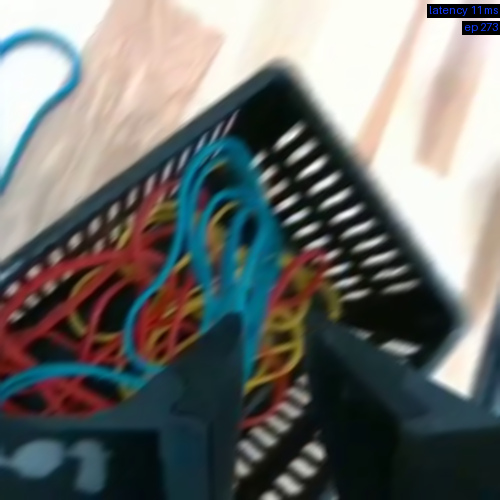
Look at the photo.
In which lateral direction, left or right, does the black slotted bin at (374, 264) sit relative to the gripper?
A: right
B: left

A

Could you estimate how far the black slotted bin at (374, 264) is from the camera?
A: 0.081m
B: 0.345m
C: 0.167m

C

